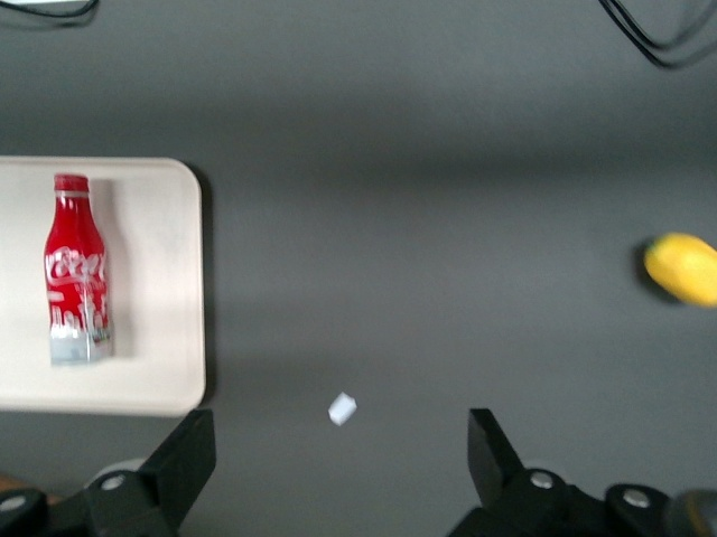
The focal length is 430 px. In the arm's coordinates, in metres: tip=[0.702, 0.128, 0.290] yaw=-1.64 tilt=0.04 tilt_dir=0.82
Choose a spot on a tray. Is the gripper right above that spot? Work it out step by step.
Tray: pixel (146, 200)
Spot straight below the gripper: (365, 290)
Offset right in the image ≈ -0.227 m
Offset up in the image ≈ 0.098 m
Image right, in the arm's axes = (cos(yaw), sin(yaw)) = (cos(-1.64), sin(-1.64)) = (-0.069, -0.998)
Image up, in the arm's axes = (-sin(yaw), cos(yaw)) = (0.998, -0.069)
Move = offset right × image right + offset up × image up = -0.227 × (-0.069, -0.998) + 0.098 × (0.998, -0.069) = (0.113, 0.220) m
Target = tip + move = (0.702, 0.128) + (0.113, 0.220) = (0.815, 0.348) m
Length of the move = √(0.113² + 0.220²) = 0.247 m
Lined up (within 0.02 m)? 0.247 ≥ 0.02, so no
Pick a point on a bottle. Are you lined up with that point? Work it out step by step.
Bottle: pixel (75, 279)
Spot straight below the gripper: (365, 290)
Offset right in the image ≈ -0.278 m
Offset up in the image ≈ 0.021 m
Image right, in the arm's axes = (cos(yaw), sin(yaw)) = (cos(-1.64), sin(-1.64)) = (-0.069, -0.998)
Image up, in the arm's axes = (-sin(yaw), cos(yaw)) = (0.998, -0.069)
Move = offset right × image right + offset up × image up = -0.278 × (-0.069, -0.998) + 0.021 × (0.998, -0.069) = (0.040, 0.276) m
Target = tip + move = (0.702, 0.128) + (0.040, 0.276) = (0.742, 0.404) m
Length of the move = √(0.040² + 0.276²) = 0.279 m
Lined up (within 0.02 m)? 0.279 ≥ 0.02, so no
